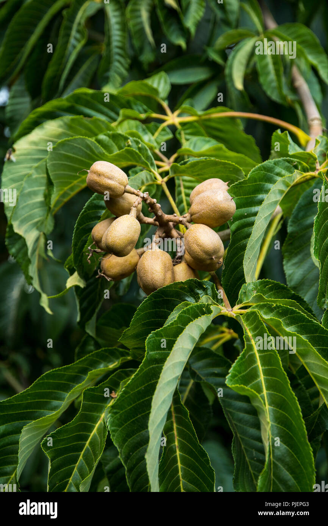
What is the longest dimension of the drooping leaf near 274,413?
143 millimetres.
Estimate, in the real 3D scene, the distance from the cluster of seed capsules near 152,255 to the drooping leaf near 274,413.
Around 174 millimetres, point to point.
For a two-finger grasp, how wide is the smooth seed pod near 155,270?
I'd say 34 millimetres.
